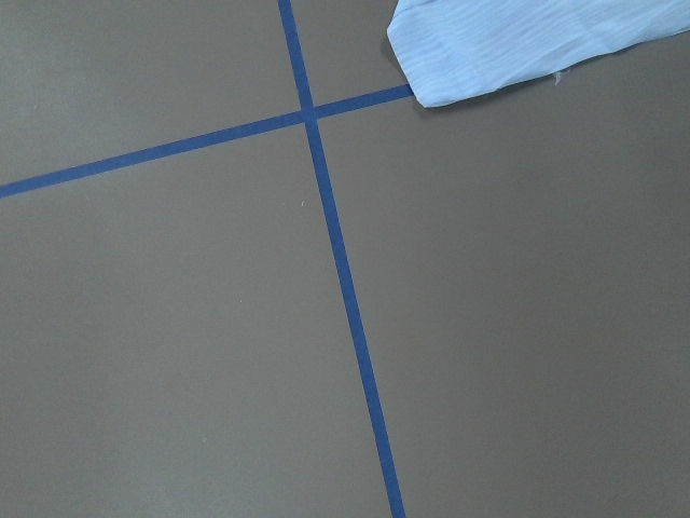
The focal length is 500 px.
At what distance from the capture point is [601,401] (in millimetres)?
373

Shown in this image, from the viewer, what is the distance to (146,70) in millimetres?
405

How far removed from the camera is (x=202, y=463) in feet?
1.281

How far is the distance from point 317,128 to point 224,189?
0.287ft

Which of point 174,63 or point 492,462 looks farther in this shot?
point 174,63

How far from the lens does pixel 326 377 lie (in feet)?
1.269

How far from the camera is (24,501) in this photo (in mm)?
398

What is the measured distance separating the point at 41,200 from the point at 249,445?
0.850 feet

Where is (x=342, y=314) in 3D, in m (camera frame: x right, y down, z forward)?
(-0.003, 0.041, 0.388)

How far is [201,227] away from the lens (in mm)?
398

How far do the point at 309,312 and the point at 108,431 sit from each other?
186mm

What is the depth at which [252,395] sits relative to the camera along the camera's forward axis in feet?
1.280

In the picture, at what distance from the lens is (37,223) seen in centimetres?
40.7

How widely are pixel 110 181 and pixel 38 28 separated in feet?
0.475

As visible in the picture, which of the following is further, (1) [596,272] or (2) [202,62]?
(2) [202,62]

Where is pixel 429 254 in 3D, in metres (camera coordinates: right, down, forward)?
(0.065, -0.006, 0.385)

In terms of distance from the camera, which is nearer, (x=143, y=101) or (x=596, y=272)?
(x=596, y=272)

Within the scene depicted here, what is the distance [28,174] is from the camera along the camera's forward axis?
16.10 inches

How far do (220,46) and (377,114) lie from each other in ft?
0.454

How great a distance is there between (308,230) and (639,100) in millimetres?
270

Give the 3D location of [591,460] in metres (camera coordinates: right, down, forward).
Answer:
(0.183, 0.147, 0.372)
